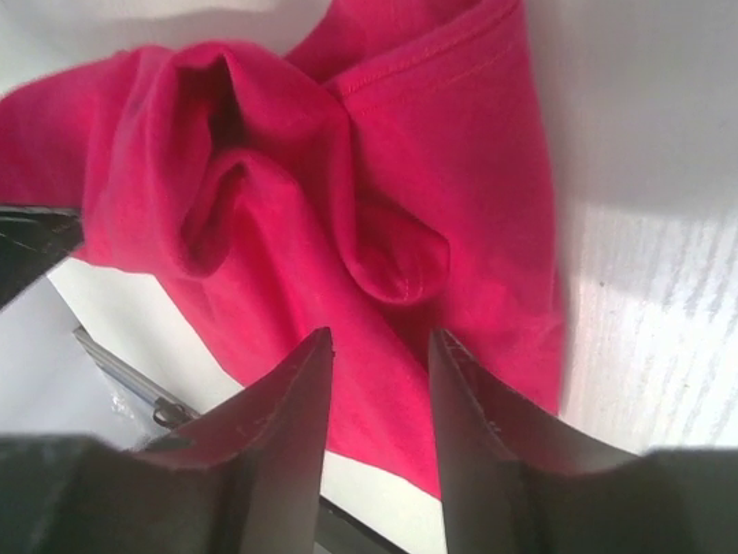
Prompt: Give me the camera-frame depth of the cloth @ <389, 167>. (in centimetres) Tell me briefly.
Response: From the lens, the cloth @ <389, 167> is about 15.5 cm away.

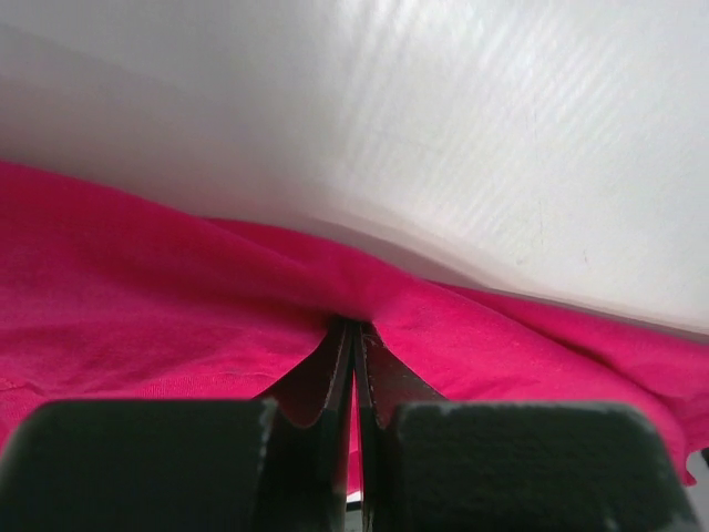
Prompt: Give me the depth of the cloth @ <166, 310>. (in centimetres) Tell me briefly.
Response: From the lens, the cloth @ <166, 310> is about 12.1 cm away.

